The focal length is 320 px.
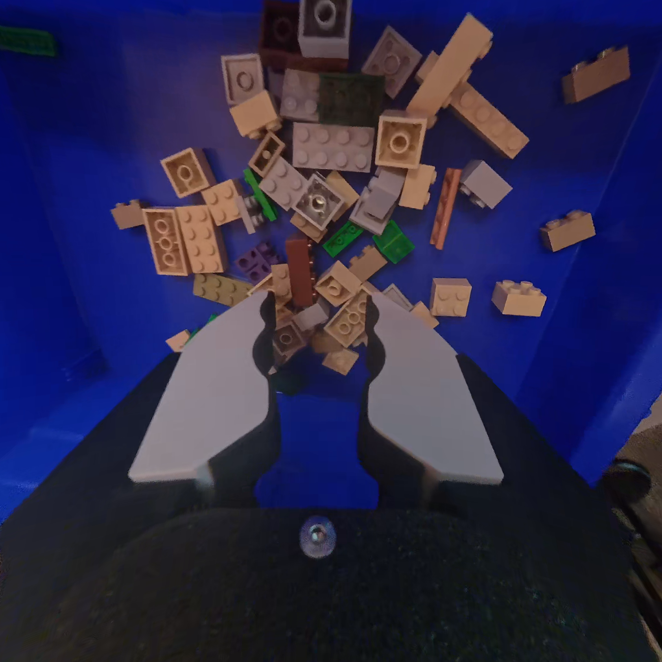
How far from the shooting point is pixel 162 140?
13.7 cm

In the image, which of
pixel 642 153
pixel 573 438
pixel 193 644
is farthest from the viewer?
pixel 573 438

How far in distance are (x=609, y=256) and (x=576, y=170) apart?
3.7cm

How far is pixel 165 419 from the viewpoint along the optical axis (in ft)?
0.235

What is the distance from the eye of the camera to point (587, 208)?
0.135m

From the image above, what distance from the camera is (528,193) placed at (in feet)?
0.440

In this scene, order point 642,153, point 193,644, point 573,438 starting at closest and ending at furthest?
1. point 193,644
2. point 642,153
3. point 573,438

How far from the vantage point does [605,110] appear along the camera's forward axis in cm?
11.8

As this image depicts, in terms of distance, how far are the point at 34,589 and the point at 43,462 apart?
0.151 metres

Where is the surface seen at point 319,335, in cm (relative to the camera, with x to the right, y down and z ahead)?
(-0.7, 0.2, 17.3)

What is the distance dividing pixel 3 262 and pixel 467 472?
207mm

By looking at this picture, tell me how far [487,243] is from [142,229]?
0.170m

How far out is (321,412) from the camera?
194 millimetres

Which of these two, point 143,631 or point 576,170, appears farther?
point 576,170

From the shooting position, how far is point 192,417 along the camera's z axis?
72mm

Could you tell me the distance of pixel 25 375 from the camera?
0.532 ft

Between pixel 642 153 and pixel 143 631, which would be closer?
pixel 143 631

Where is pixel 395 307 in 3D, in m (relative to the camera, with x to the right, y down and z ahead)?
(0.023, -0.009, 0.115)

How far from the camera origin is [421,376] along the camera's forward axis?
0.283ft

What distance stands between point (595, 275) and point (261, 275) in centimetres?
14.8

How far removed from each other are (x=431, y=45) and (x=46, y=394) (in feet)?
0.815

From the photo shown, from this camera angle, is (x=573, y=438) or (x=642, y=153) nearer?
(x=642, y=153)

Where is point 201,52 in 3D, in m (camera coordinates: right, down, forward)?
(-0.051, -0.111, 0.120)
